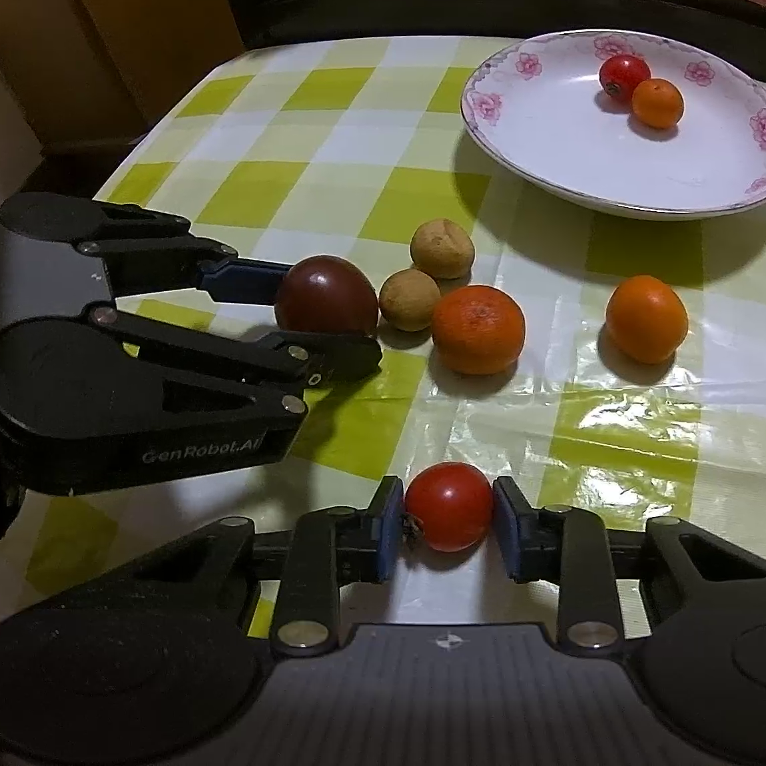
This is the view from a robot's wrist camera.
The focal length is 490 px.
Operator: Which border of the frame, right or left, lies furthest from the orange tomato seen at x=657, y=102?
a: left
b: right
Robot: a
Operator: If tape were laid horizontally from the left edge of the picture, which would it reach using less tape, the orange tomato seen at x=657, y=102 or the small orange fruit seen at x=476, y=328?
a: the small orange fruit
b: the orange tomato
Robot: a
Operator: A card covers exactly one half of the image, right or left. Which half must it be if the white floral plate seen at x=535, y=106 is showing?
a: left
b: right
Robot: a
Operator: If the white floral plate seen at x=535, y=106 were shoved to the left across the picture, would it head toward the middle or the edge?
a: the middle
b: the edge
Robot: a
